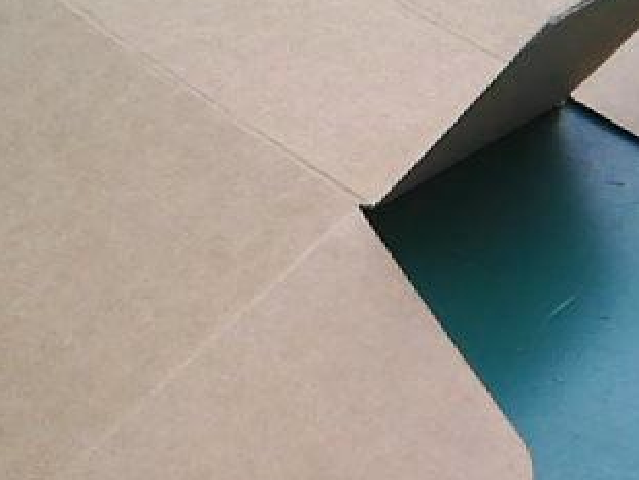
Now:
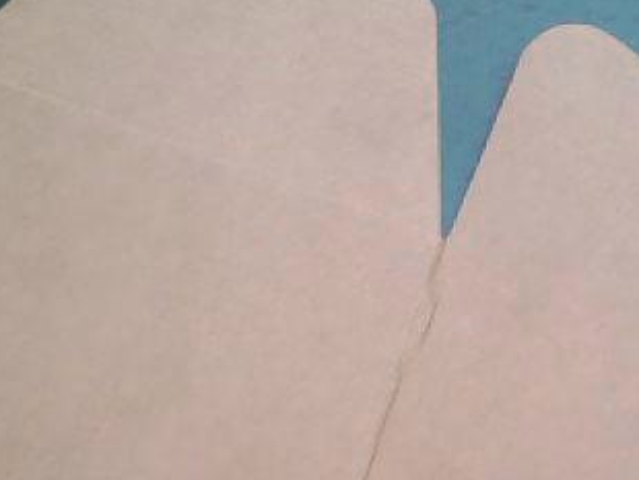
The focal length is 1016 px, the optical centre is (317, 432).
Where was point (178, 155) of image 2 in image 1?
[515, 32]
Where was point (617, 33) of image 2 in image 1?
out of view
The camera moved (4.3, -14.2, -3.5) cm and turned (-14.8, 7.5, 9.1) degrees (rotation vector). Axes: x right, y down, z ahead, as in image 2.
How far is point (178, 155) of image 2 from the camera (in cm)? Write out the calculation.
Match in image 1: (515, 32)
Lens distortion: small
Without the rotation = (515, 32) rotated by (14.8, -7.5, -9.1) degrees = (302, -325)
Parallax in y = -325 - 155 = -480 px
Pixels from centre = -325 - 432 = -757 px
Depth = (focal length * move down - pixels from centre * move ahead) / parallax = (1016 * (-14.2) - (-757) * (-3.5)) / (-480) = (-14427.2 - 2649.5) / (-480) = -17076.7 / (-480) = 35.6 cm
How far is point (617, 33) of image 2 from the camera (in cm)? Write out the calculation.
Match in image 1: out of view, so can't triangulate
Depth by eye: about 37.0 cm
